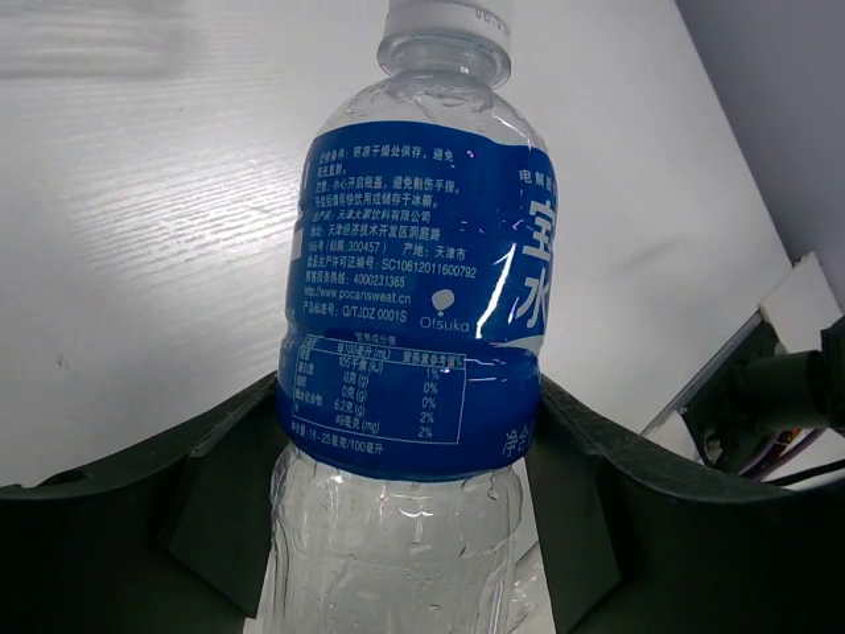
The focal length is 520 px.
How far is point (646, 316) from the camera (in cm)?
40.9
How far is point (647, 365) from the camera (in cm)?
39.5
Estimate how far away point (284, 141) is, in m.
0.27
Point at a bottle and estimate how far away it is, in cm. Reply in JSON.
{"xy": [420, 278], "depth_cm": 10.2}
